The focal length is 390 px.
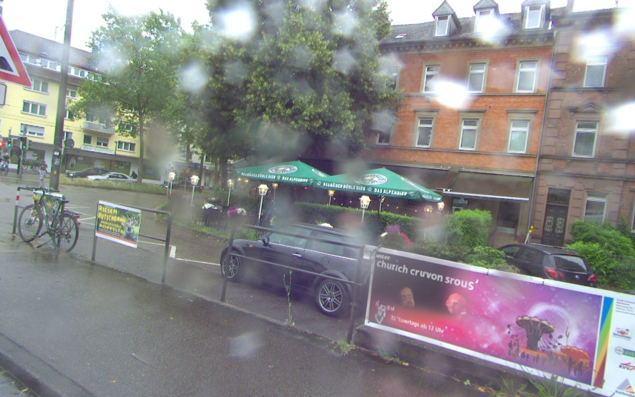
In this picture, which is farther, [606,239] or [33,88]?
[606,239]

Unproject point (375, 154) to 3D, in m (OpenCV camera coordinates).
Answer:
(4.05, -2.98, 26.99)

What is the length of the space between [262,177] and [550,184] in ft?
53.3

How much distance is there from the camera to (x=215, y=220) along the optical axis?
17027 millimetres

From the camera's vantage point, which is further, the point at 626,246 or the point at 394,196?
the point at 626,246

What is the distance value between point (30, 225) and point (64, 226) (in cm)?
74

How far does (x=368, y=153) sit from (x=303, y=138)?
7.33 meters

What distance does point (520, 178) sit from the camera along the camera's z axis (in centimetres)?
2210

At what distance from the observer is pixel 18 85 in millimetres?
4268

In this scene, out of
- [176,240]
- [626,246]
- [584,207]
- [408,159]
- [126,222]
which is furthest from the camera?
[408,159]

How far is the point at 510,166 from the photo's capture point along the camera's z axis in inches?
895

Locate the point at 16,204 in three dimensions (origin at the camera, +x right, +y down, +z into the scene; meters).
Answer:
(-6.57, 0.14, 8.61)

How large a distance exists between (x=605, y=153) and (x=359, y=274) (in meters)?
20.4

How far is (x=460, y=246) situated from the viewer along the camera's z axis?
1238 cm

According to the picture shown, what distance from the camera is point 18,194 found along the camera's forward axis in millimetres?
8583

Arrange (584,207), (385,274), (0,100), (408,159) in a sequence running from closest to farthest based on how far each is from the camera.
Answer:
(0,100) → (385,274) → (584,207) → (408,159)

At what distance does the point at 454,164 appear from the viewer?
79.8 ft

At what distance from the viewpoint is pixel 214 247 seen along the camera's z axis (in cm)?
1273

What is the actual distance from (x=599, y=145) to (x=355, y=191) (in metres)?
15.5

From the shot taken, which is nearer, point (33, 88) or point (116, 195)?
point (33, 88)

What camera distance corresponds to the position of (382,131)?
24267mm

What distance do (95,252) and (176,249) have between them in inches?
115

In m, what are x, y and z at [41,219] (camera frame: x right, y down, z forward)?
(-5.29, 0.39, 7.55)
